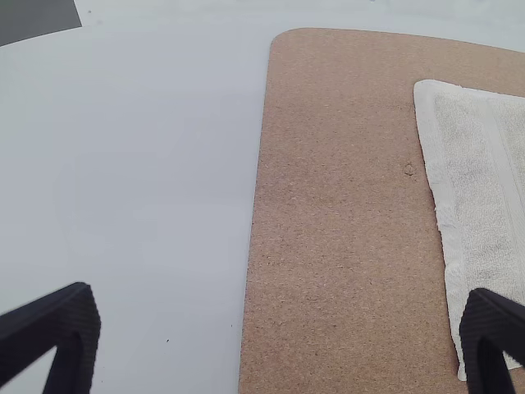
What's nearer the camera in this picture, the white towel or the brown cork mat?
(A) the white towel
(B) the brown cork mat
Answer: (B)
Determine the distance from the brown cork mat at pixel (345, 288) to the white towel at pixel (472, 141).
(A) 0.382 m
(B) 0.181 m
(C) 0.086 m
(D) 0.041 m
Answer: (B)
